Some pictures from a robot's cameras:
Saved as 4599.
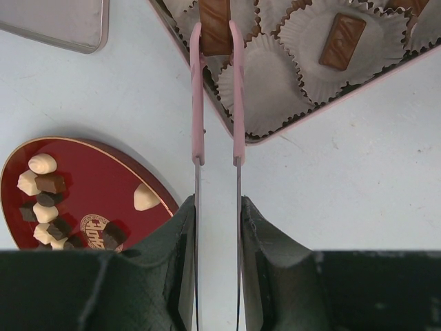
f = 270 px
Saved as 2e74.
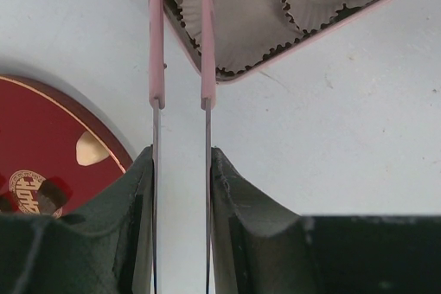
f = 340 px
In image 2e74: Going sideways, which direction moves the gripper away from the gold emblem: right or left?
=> right
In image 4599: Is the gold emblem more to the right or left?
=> left
